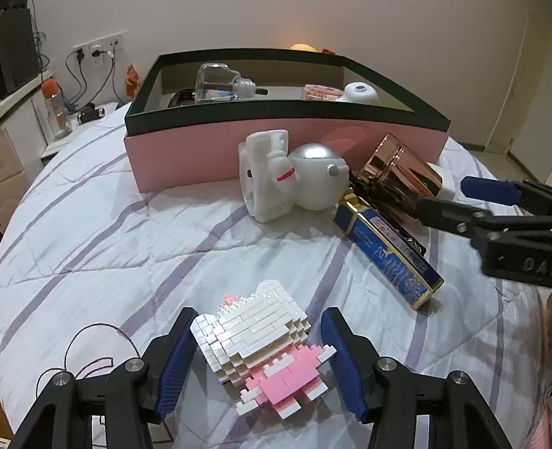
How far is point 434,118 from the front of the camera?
192 mm

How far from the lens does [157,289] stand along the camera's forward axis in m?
0.12

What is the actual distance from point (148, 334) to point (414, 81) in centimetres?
201.9

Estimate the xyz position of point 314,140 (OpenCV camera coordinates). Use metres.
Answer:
(0.027, -0.059, 0.178)

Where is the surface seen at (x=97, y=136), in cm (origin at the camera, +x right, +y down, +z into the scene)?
(-18.5, -9.8, 22.0)

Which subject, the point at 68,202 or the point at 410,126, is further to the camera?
the point at 410,126

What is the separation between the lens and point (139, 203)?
0.514 feet

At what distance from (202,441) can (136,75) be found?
1255mm

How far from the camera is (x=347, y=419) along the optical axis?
8.3 cm

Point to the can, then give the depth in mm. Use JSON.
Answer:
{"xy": [397, 177], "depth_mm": 149}

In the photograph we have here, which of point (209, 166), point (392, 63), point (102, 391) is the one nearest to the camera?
point (102, 391)

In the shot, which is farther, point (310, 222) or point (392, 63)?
point (392, 63)

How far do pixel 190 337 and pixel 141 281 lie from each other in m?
0.05

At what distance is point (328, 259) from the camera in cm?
14.2

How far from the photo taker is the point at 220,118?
151 millimetres

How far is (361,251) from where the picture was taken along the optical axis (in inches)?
5.89

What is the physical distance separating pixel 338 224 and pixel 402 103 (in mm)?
201

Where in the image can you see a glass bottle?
[221,83]

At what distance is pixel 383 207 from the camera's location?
163 mm
